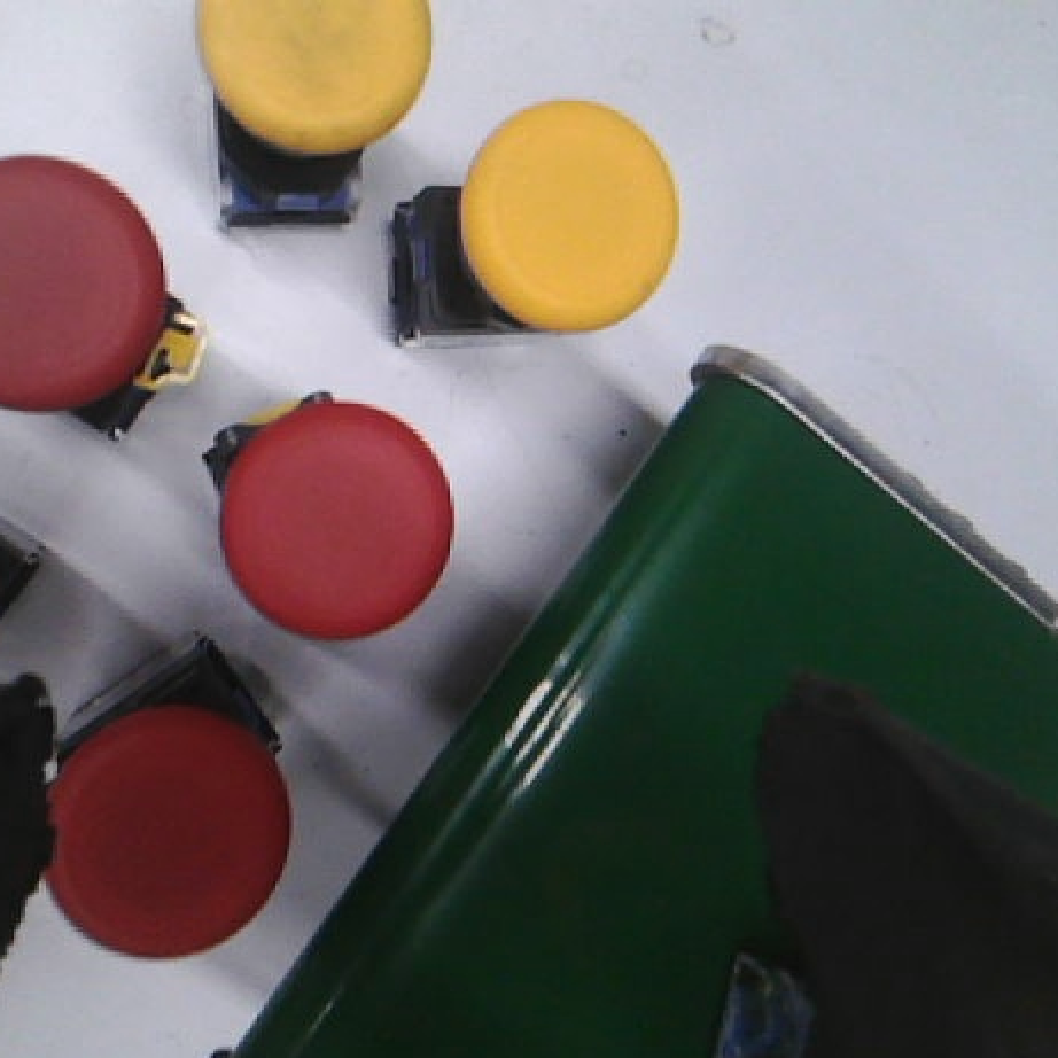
[request] Going left to right through the image, is the yellow button at (568, 207) the first of the yellow button at (568, 207) and the red button at (33, 265) you would count?
Options: yes | no
[reply] no
[request] To stop the yellow button at (568, 207) from being pushed sideways into the red button at (33, 265), which side of the yellow button at (568, 207) should a stopper go on, right or left, as the camera sees it?
Options: left | right
[reply] left
